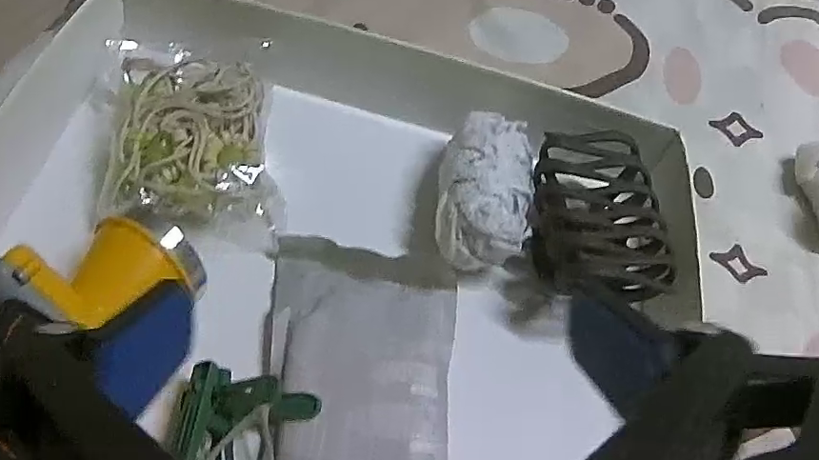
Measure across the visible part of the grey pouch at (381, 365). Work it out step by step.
Physical size ≈ 7.1 cm
Endpoints: (268, 360), (448, 369)
Size in pixels = √((448 - 268)² + (369 - 360)²) = 180 px
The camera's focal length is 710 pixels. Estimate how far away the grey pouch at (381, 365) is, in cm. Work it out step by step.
Depth = focal length · physical size / size in pixels = 710 · 7.1 / 180 = 28.0 cm
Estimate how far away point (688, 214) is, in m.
0.322
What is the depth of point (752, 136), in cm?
41.4
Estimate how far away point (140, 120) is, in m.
0.320
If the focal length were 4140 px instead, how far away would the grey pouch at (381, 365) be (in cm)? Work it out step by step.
Depth = focal length · physical size / size in pixels = 4140 · 7.1 / 180 = 163.3 cm
